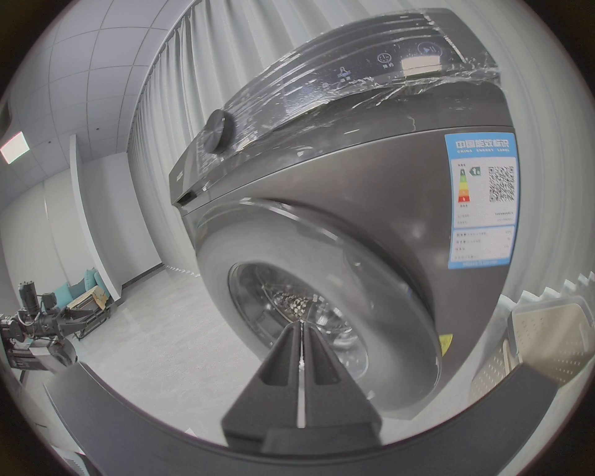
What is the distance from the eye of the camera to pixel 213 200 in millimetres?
246

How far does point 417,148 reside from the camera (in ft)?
0.301

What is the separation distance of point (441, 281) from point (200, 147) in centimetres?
36.4

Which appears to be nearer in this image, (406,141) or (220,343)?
(406,141)

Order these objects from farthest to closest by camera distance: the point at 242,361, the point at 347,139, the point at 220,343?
the point at 220,343 → the point at 242,361 → the point at 347,139

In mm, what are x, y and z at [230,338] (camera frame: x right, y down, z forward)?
(-406, 613, 838)

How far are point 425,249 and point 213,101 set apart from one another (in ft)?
4.244

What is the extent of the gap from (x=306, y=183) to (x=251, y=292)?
306 millimetres

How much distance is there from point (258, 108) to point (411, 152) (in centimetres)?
15.2

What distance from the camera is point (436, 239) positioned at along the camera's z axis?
109 mm

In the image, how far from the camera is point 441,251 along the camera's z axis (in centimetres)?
10.9

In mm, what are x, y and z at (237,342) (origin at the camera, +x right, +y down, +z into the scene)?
(-345, 605, 796)

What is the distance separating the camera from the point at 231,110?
16.2 cm

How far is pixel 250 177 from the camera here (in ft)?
0.602

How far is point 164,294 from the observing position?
64.93 inches

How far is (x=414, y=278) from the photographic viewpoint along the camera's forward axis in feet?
0.437

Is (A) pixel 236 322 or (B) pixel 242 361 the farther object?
(B) pixel 242 361

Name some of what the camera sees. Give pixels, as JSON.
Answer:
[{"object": "basket", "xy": [551, 336]}]
